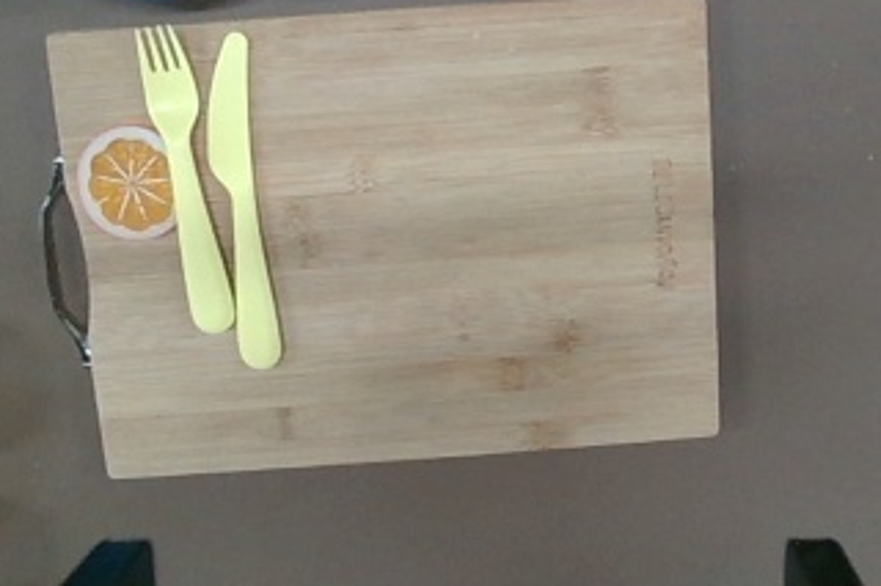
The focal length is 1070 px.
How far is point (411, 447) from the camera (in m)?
0.567
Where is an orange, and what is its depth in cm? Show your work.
Location: (125, 174)
Endpoints: (125, 127), (125, 237)
Size in pixels = 237 − 127 = 110 px
Physical size ≈ 5.6 cm
Depth = focal length × physical size ÷ size in pixels = 1070 × 5.6 ÷ 110 = 54.5 cm
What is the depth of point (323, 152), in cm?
53.8
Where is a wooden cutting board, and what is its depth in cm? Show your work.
Location: (485, 182)
Endpoints: (87, 254), (711, 217)
Size in pixels = √((711 − 87)² + (254 − 217)²) = 625 px
Physical size ≈ 32.0 cm
Depth = focal length × physical size ÷ size in pixels = 1070 × 32.0 ÷ 625 = 54.8 cm
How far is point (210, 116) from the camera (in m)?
0.531
